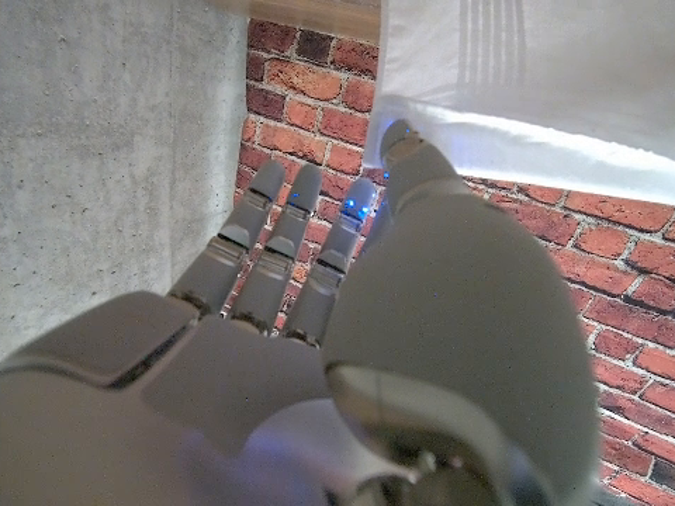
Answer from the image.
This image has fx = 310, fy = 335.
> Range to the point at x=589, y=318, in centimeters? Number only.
74.9
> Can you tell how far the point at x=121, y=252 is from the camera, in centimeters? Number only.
69.9
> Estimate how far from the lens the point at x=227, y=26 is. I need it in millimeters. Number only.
800
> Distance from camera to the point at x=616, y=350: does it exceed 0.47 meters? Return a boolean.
True
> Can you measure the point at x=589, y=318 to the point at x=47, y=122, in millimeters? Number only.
1134
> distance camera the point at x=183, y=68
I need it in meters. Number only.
0.718
